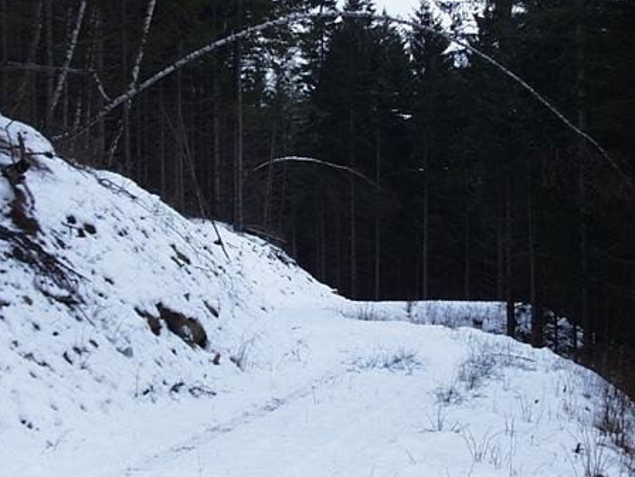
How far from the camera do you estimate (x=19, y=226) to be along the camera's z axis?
9.92 metres

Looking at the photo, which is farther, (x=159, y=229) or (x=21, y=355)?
(x=159, y=229)

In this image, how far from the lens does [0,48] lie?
17324 mm

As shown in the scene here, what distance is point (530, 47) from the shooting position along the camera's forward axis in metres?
21.8

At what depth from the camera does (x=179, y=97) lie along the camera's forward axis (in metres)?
27.5

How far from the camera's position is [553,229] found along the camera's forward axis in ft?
75.3

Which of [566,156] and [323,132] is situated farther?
[323,132]

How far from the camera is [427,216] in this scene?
43.5 m

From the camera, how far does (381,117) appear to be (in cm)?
4718

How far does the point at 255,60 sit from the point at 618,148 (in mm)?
21453

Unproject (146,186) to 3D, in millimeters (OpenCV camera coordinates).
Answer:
(-6985, -2132, 29297)

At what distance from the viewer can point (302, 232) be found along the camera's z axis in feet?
184

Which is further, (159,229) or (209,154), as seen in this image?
(209,154)

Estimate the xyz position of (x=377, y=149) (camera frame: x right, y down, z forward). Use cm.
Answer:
(399, -587, 4682)

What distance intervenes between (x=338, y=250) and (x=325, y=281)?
199 inches

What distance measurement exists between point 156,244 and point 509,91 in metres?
13.2

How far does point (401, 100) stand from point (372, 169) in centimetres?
509

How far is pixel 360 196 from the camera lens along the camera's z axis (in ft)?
157

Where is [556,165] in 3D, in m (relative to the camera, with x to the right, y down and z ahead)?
(4.60, -1.41, 13.56)

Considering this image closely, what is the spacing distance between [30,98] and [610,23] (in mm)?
13745

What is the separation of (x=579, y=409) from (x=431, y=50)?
37.5 meters

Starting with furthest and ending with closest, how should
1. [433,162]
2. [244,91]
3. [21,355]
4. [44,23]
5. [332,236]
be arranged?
[332,236]
[433,162]
[244,91]
[44,23]
[21,355]

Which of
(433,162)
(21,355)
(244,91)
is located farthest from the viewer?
(433,162)
